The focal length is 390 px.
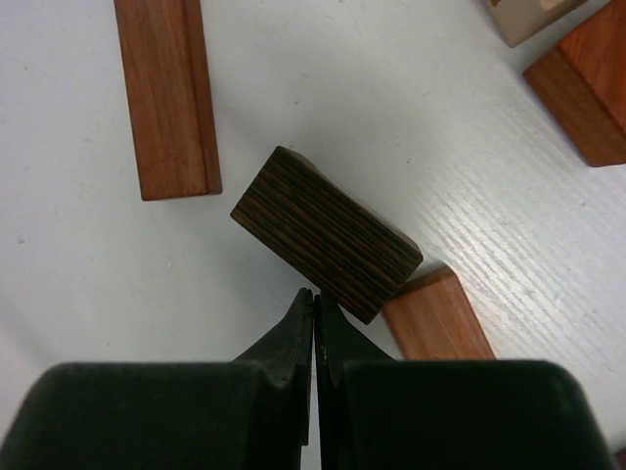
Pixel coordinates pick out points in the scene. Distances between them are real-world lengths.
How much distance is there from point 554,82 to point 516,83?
17 millimetres

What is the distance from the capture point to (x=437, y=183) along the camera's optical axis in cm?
14.4

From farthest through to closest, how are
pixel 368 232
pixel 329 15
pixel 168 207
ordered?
pixel 168 207
pixel 329 15
pixel 368 232

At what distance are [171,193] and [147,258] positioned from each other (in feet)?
0.127

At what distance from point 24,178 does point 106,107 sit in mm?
54

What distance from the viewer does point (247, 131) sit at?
0.154 m

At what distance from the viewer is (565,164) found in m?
0.135

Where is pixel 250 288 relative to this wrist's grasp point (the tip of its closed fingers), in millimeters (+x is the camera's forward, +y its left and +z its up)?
(14, 26, 2)

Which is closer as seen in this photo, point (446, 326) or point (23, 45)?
point (446, 326)

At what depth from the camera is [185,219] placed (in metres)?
0.164

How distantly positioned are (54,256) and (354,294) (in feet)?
0.477

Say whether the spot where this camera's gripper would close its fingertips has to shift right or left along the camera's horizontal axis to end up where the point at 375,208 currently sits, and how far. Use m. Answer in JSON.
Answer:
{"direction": "right", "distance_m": 0.024}

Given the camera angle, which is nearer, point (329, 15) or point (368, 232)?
point (368, 232)

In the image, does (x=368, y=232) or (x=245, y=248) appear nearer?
(x=368, y=232)

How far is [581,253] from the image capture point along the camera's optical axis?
137 millimetres

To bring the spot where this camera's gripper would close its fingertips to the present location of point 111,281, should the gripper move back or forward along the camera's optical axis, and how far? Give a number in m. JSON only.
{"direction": "forward", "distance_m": 0.025}

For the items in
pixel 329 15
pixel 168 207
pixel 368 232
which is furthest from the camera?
pixel 168 207

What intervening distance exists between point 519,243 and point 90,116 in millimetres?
184

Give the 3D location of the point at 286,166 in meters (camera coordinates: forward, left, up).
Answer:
(0.124, 0.010, 0.023)

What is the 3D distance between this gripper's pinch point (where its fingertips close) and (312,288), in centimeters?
1.0

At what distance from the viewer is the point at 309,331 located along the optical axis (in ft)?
0.340

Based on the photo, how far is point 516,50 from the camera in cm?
13.3

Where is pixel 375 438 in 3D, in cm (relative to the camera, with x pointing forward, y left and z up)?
(3.0, -0.5, -1.6)

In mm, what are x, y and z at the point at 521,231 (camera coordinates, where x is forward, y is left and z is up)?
(140, -75, 2)

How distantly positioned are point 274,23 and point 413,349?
0.437 ft

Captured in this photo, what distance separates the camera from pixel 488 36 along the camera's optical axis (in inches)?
5.28

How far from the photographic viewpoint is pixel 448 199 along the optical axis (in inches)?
5.65
